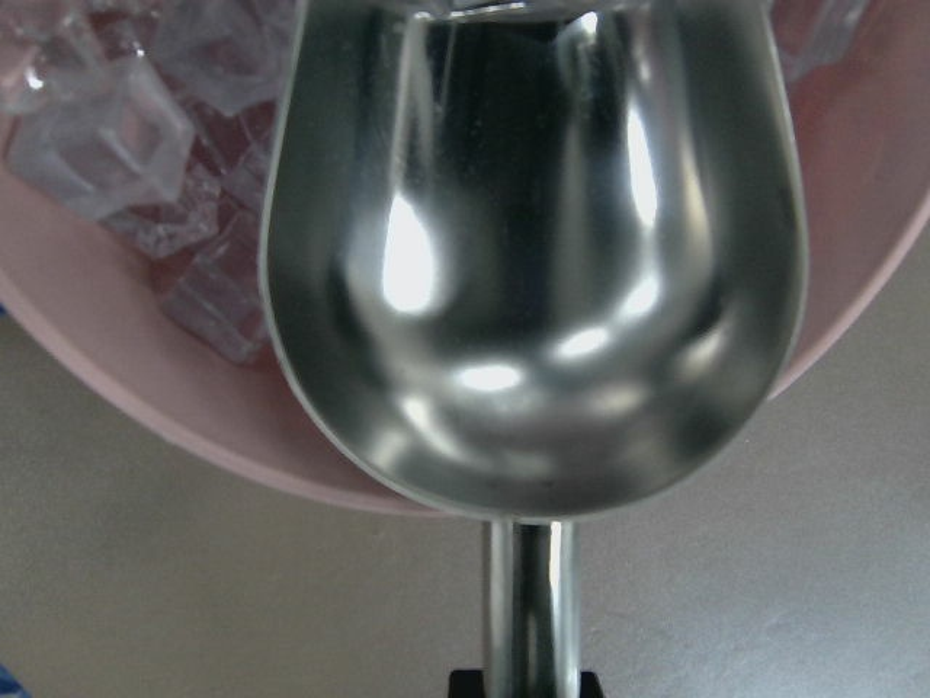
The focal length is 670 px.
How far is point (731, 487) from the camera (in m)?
0.284
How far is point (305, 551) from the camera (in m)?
0.249
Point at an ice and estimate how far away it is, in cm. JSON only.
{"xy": [105, 151], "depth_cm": 12.8}
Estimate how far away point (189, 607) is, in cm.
24.6
